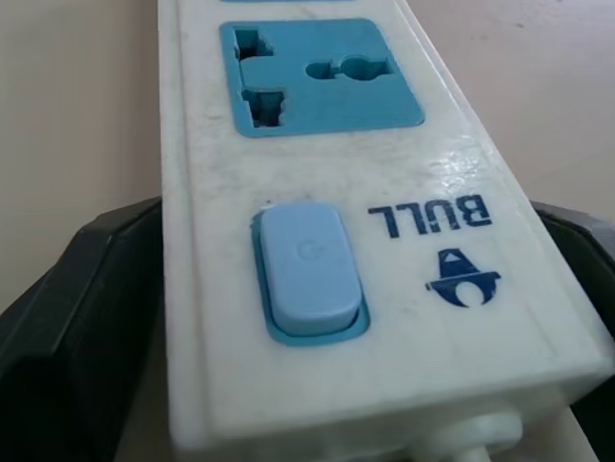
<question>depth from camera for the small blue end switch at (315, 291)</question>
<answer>6.2 centimetres</answer>
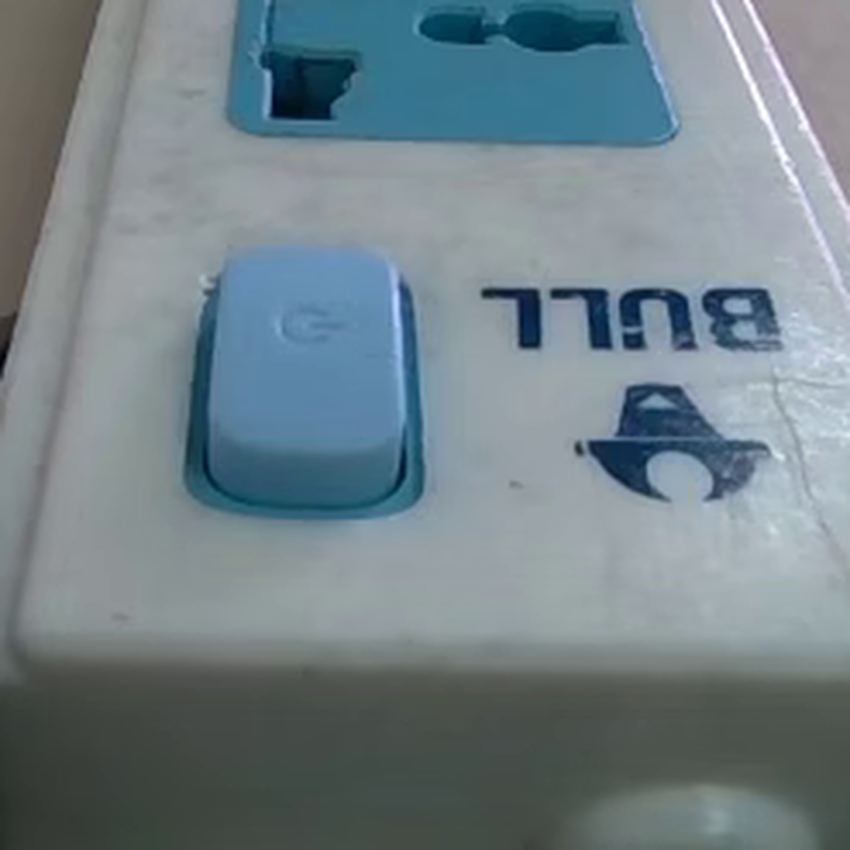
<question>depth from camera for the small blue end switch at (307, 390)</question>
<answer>7.4 centimetres</answer>
